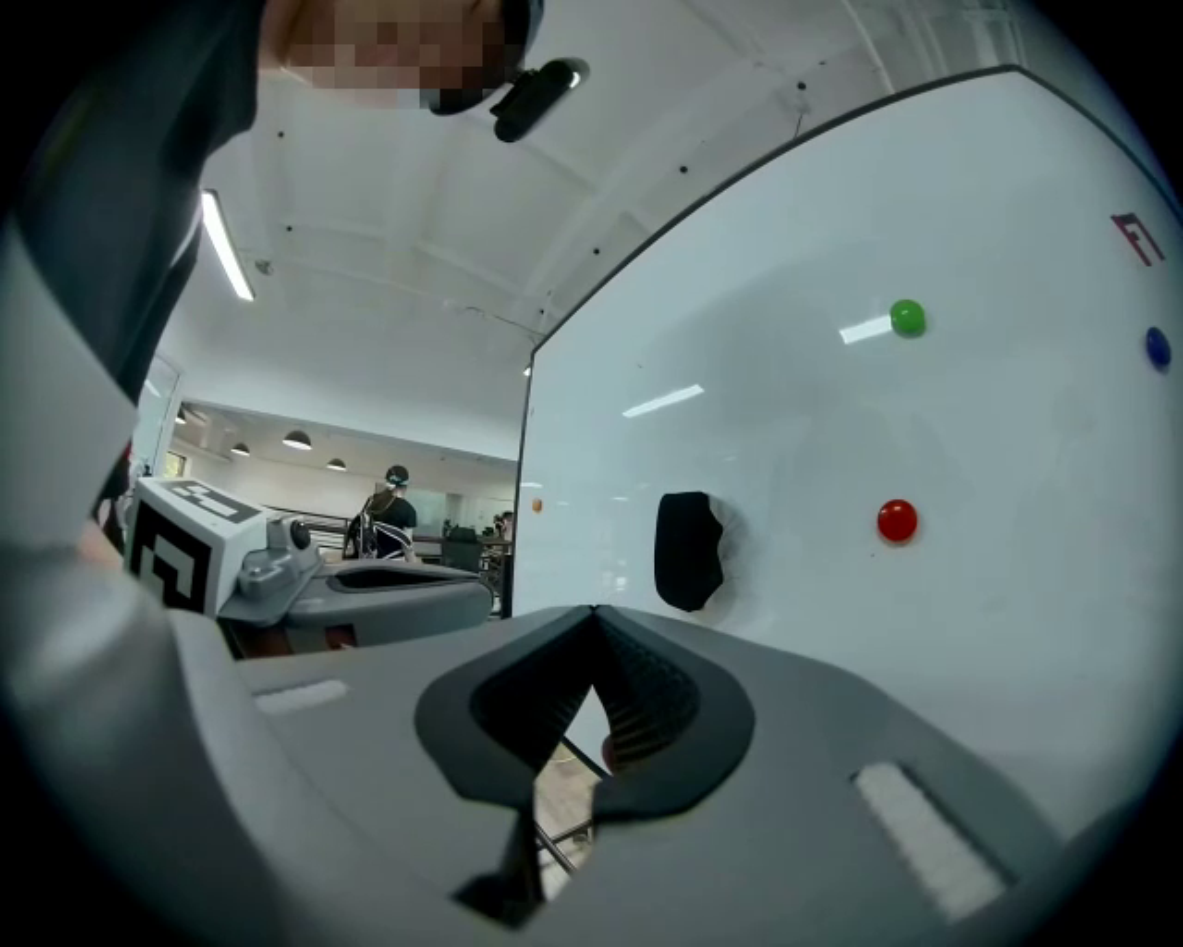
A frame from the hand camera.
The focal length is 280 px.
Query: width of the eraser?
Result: About 6 cm.
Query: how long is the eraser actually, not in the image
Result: About 11 cm.
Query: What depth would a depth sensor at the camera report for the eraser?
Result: About 25 cm.
